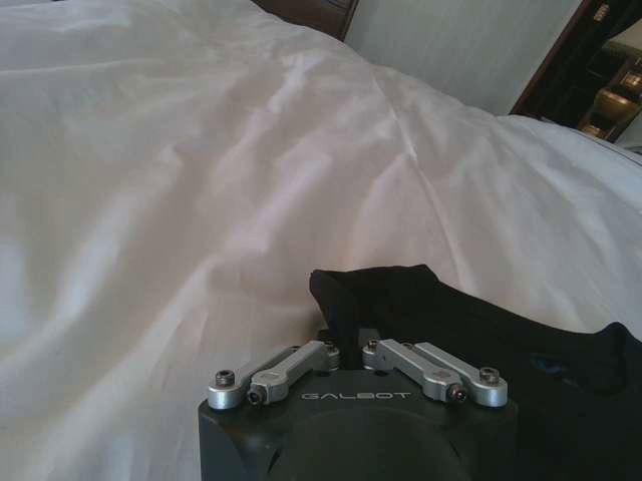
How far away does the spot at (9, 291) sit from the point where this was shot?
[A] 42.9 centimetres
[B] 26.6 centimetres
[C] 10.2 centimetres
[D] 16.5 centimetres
D
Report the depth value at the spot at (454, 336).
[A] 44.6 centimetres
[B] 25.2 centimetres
B
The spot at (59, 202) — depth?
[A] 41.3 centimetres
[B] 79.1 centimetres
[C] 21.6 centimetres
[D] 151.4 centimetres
C
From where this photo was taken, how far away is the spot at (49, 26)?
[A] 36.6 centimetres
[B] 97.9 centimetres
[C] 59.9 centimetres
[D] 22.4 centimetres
A
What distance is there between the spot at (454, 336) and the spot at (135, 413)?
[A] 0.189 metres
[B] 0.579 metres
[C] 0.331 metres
A
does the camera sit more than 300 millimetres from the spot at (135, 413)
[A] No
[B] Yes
A
